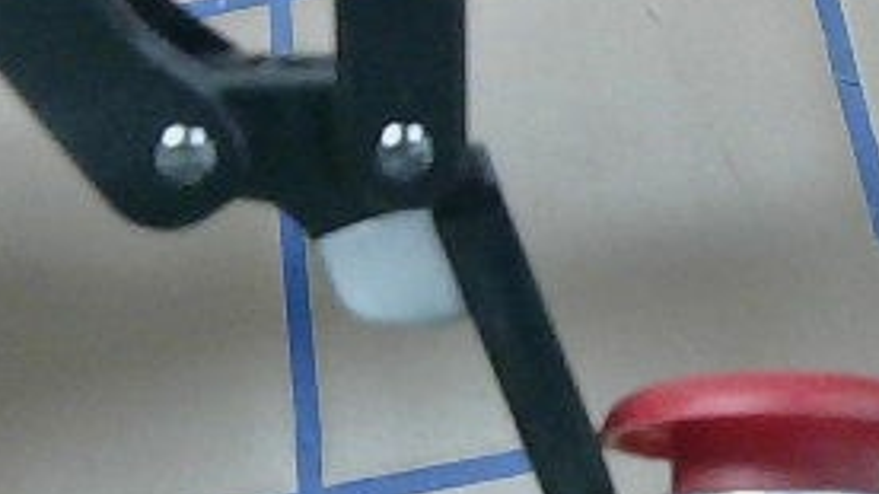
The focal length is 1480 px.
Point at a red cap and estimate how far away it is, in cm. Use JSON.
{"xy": [781, 425], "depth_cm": 15.4}
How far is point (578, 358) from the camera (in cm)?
58.1
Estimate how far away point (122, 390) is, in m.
0.603
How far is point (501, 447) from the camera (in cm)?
57.0
